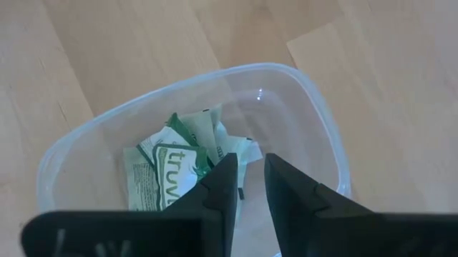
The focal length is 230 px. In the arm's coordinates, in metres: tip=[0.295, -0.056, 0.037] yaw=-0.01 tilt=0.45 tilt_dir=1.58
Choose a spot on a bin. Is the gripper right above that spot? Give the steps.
Bin: pixel (315, 115)
Going straight down, the gripper lands at: (245, 162)
Error right in the image ≈ 0.049 m
Error up in the image ≈ 0.032 m
Image right, in the arm's axes = (cos(yaw), sin(yaw)) = (cos(-0.01), sin(-0.01)) = (1.000, -0.010)
Image up, in the arm's axes = (-sin(yaw), cos(yaw)) = (0.010, 1.000)
Move = error right · image right + error up · image up = 0.049 · (1.000, -0.010) + 0.032 · (0.010, 1.000) = (0.049, 0.032) m
Goal = tip + move = (0.295, -0.056) + (0.049, 0.032) = (0.344, -0.024) m
Length of the move = √(0.049² + 0.032²) = 0.059 m
Lined up (within 0.02 m)? 0.059 ≥ 0.02, so no
